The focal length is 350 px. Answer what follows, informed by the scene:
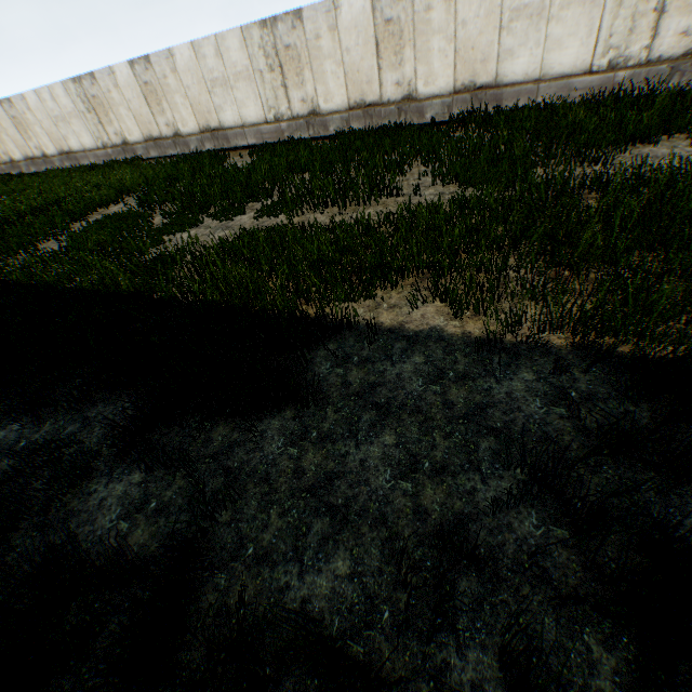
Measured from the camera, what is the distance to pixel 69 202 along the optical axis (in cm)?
1162

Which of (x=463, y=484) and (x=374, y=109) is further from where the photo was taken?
(x=374, y=109)

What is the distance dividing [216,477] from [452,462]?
76.4 inches

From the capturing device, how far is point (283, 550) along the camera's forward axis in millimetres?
2385

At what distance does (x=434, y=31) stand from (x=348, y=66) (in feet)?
9.50

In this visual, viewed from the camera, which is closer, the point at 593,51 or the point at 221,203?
the point at 221,203

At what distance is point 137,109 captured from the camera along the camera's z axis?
16.0 m

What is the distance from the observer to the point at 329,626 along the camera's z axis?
6.64 ft

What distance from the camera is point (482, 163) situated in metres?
7.36

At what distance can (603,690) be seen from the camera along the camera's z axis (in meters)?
1.66

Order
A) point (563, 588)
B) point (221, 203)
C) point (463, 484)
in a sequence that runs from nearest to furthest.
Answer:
point (563, 588)
point (463, 484)
point (221, 203)

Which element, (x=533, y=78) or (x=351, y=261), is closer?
(x=351, y=261)

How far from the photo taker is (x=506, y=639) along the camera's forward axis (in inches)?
72.9

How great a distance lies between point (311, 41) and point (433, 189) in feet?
28.7

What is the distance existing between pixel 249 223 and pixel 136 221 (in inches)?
136

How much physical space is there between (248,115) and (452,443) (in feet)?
52.7

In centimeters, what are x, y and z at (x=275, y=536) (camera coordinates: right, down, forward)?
(-50, 136, 247)

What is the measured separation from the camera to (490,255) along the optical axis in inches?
177

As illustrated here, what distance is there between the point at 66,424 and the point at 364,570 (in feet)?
11.7

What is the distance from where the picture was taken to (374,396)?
329 centimetres

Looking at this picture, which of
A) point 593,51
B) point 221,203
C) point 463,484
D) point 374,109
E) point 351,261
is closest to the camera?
point 463,484

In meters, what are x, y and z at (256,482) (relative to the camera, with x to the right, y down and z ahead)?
(-0.73, 1.11, 2.82)

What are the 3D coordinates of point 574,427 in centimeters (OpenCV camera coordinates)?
(178, 64, 270)
